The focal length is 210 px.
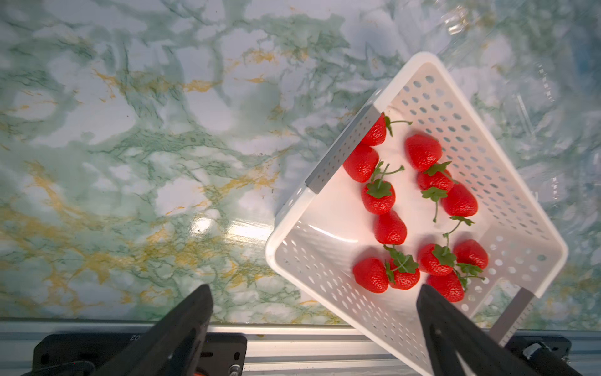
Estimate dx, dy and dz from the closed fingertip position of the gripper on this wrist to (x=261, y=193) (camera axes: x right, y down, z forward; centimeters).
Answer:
(-5.6, -3.3, 14.7)

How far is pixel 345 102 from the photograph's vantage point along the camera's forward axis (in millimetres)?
252

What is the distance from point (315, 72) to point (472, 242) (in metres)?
0.326

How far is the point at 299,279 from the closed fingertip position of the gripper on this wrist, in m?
0.091

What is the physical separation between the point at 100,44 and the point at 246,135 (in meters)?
0.145

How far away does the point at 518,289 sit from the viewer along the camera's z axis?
0.377 metres

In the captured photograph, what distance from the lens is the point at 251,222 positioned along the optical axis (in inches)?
9.59

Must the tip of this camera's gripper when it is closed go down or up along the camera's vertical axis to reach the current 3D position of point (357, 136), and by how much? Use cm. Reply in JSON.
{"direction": "up", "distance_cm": 8.2}

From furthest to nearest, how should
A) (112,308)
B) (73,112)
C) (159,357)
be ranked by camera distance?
(112,308) → (73,112) → (159,357)

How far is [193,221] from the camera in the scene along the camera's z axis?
0.750 ft

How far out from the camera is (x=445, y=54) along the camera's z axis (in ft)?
0.905

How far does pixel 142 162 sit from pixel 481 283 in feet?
1.501

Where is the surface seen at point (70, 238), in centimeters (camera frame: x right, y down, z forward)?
(-23.3, 5.6, 20.4)

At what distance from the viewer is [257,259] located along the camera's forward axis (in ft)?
0.825

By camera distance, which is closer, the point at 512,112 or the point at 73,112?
the point at 73,112

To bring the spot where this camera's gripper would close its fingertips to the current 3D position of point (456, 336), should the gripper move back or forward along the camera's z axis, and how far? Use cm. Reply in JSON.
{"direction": "back", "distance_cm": 2.4}

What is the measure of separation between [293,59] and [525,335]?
0.606 meters

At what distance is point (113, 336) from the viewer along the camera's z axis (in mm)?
221

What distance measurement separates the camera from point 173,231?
0.225 metres

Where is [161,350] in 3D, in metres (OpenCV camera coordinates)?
(-0.048, 0.052, 0.067)

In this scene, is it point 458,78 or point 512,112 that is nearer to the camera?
point 458,78

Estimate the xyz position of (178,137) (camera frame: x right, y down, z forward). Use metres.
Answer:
(-0.135, -0.038, 0.214)

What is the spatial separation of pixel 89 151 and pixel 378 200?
298 millimetres

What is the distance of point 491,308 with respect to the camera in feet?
1.203

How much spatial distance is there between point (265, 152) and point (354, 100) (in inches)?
4.75

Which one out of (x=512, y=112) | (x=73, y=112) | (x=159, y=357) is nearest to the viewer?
(x=159, y=357)

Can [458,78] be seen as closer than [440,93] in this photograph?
No
